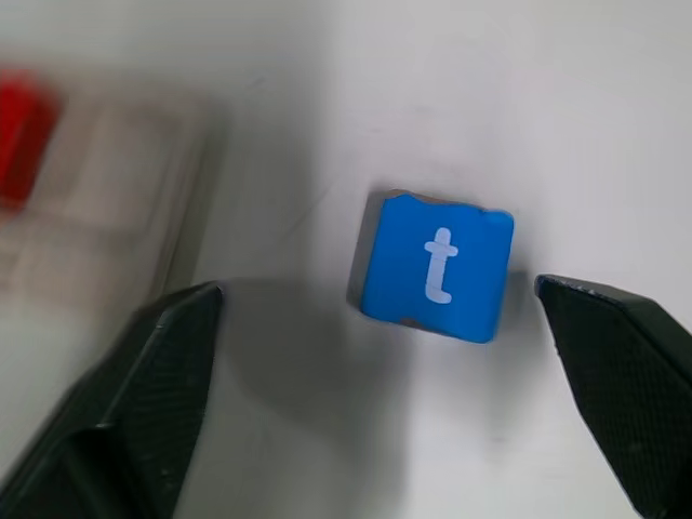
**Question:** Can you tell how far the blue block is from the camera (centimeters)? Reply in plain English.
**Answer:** 10.2 centimeters, roughly.

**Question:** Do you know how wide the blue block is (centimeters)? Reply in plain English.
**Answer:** Best guess: 3.3 centimeters.

